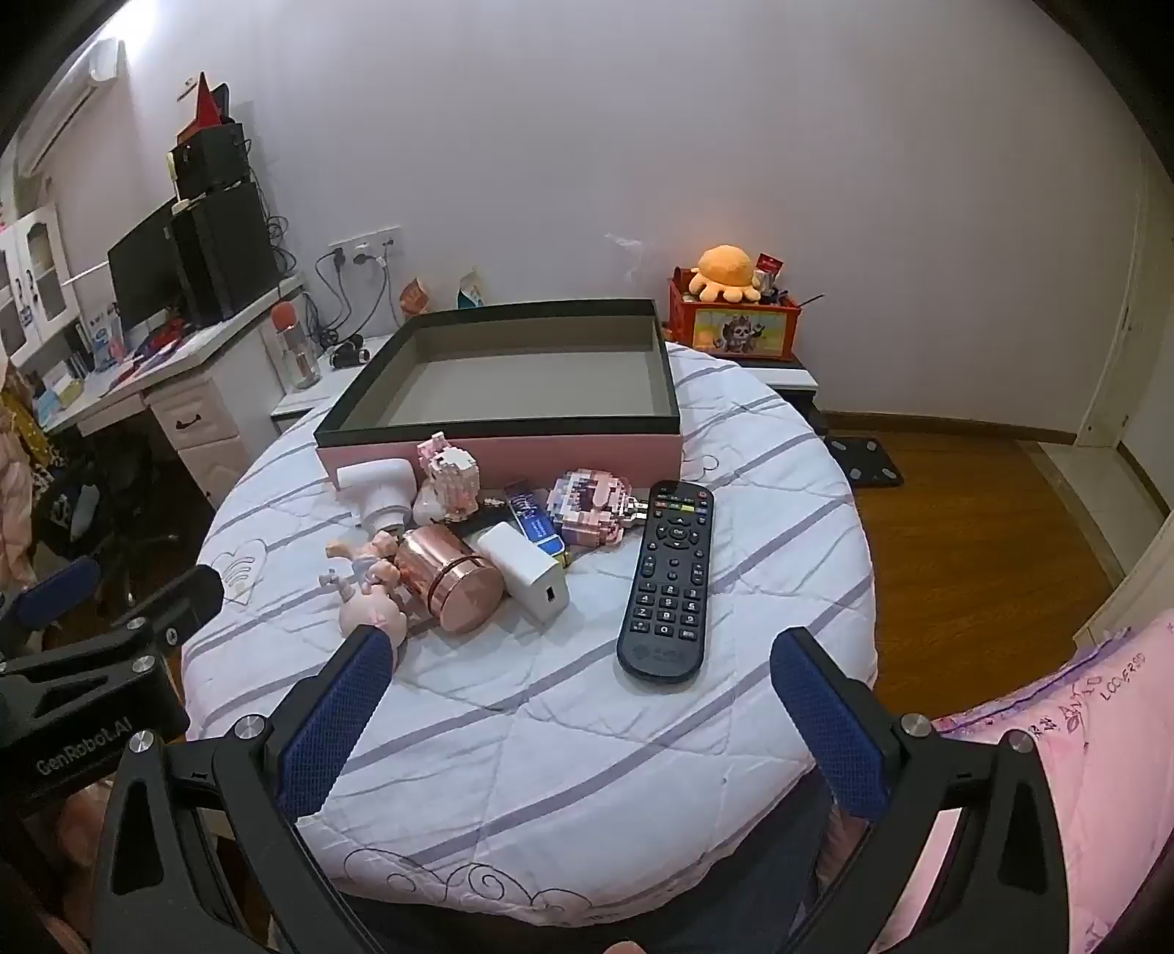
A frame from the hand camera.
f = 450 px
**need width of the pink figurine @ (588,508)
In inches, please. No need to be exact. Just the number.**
2

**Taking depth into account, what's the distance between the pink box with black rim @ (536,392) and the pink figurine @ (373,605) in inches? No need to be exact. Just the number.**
10

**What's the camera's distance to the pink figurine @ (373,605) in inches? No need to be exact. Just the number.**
9

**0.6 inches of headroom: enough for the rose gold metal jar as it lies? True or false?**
false

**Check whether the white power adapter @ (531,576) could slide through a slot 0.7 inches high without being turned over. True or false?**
false

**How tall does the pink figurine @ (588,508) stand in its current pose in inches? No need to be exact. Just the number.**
1

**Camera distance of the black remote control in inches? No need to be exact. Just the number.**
9

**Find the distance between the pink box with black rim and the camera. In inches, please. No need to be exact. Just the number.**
17

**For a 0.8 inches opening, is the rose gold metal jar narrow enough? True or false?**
false

